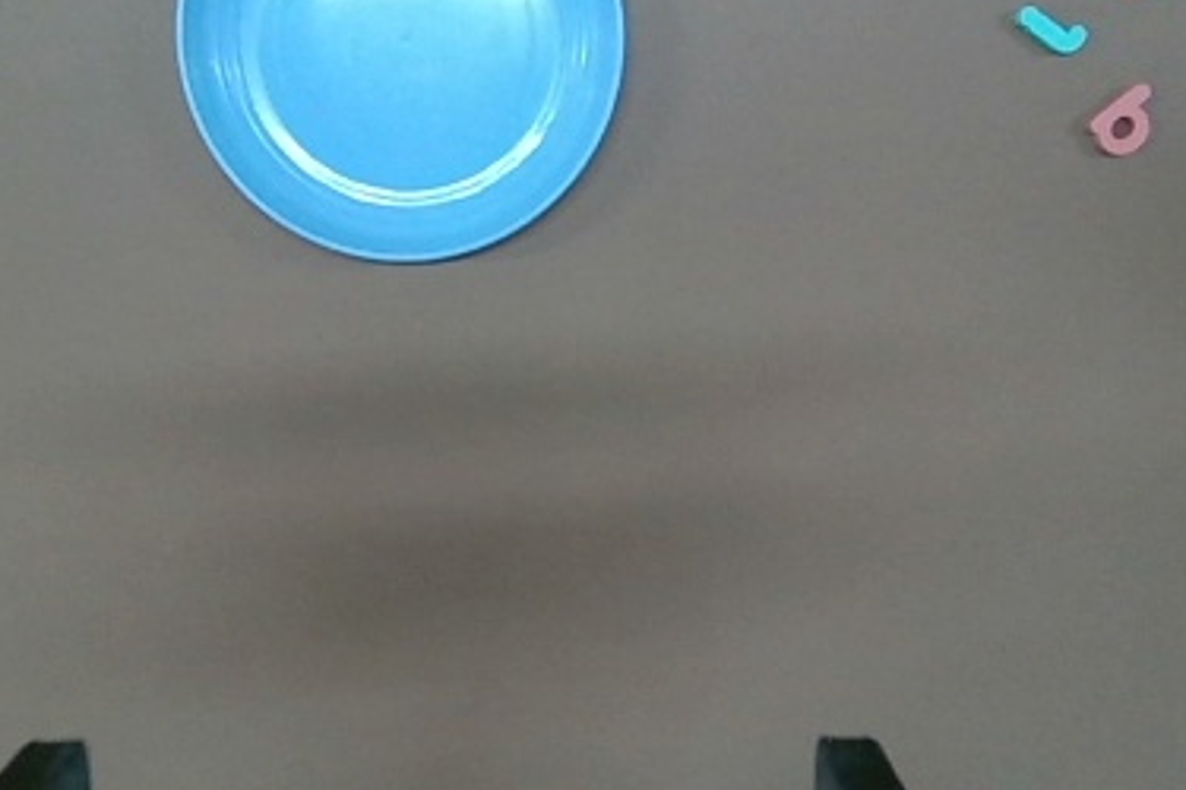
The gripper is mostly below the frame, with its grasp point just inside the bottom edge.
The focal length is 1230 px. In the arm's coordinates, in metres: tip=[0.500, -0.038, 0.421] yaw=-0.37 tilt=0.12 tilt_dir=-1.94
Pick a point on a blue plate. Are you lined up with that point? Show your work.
Blue plate: at (403, 11)
Going straight down, the gripper lands at: (513, 244)
Error right in the image ≈ -0.048 m
Error up in the image ≈ 0.109 m
Image right, in the arm's axes = (cos(yaw), sin(yaw)) = (cos(-0.37), sin(-0.37)) = (0.932, -0.362)
Image up, in the arm's axes = (-sin(yaw), cos(yaw)) = (0.362, 0.932)
Move = error right · image right + error up · image up = -0.048 · (0.932, -0.362) + 0.109 · (0.362, 0.932) = (-0.005, 0.119) m
Target = tip + move = (0.500, -0.038) + (-0.005, 0.119) = (0.495, 0.081) m
Distance to move = √((-0.005)² + 0.119²) = 0.119 m
Lined up (within 0.02 m)? 0.119 ≥ 0.02, so no
